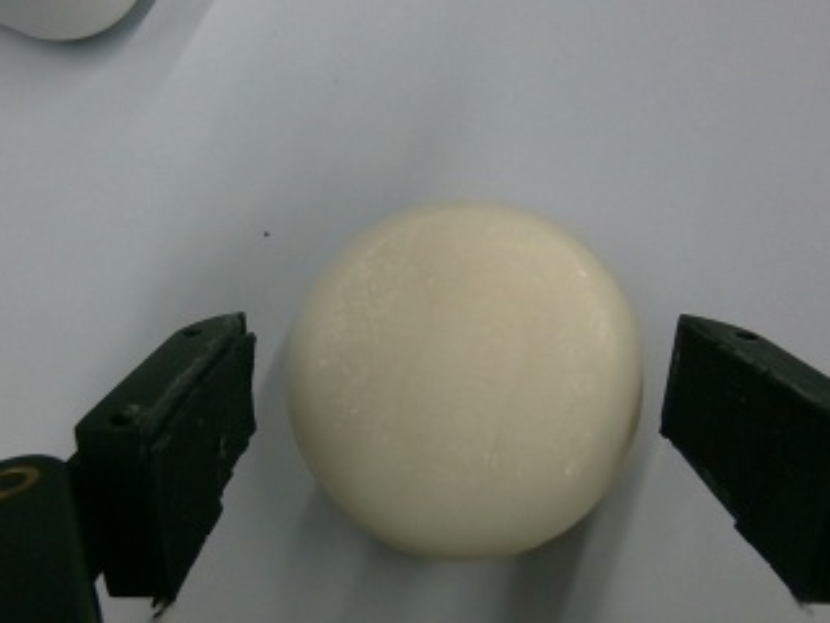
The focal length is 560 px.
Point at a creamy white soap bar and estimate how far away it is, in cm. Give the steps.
Location: (465, 377)
Opposite edges: (289, 381), (639, 381)
Size in the image = 639 - 289 = 350 px
True size ≈ 6.1 cm
Depth = focal length × true size / size in the image = 560 × 6.1 / 350 = 9.8 cm
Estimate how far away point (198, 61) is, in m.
0.16
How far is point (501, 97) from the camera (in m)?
0.15
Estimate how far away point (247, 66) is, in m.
0.15
